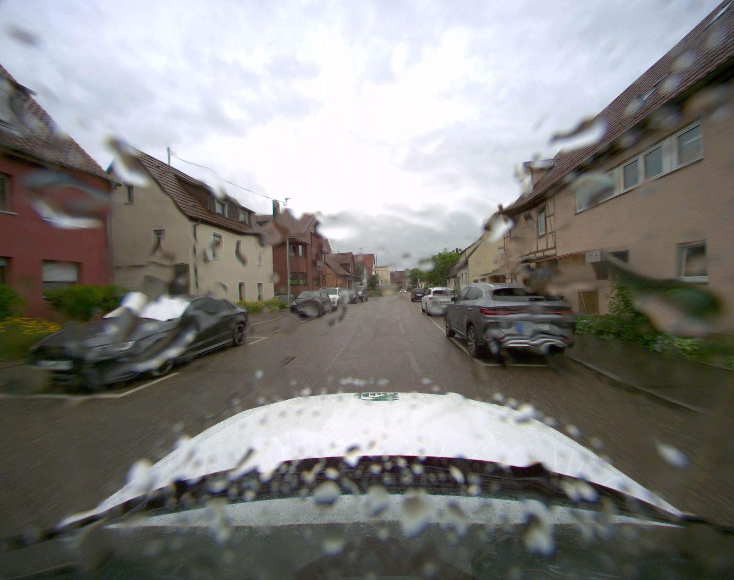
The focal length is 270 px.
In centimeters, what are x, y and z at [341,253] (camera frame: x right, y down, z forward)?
(-627, -712, 5637)

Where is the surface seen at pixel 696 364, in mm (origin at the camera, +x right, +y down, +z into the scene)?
(6130, 1423, 5184)

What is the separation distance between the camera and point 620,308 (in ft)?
22.0

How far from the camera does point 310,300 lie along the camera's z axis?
1489 cm

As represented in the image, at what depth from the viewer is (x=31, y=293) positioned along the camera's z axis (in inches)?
323

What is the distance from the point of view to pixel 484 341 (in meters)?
5.49

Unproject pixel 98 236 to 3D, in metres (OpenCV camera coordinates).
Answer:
(-10.09, -1.89, 10.12)

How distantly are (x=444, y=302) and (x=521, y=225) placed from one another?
6665 millimetres

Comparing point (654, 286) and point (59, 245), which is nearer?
point (654, 286)

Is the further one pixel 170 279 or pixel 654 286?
pixel 170 279

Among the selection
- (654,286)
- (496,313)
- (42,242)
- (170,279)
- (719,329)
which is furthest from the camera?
(170,279)

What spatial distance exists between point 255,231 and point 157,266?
26.4ft

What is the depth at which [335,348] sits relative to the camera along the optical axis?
7241 millimetres

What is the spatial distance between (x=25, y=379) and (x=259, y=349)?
3.80m

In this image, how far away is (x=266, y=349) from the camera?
717 cm

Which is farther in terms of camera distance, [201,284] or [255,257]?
[255,257]

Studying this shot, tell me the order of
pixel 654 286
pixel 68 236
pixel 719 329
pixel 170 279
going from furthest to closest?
pixel 170 279, pixel 68 236, pixel 654 286, pixel 719 329

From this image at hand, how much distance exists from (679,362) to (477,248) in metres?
26.6

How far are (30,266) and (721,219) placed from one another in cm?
1787

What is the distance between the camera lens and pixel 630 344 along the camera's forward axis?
6641mm

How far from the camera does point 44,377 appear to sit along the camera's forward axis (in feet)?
12.9

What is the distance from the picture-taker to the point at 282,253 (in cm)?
2941

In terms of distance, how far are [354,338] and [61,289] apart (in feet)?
29.2
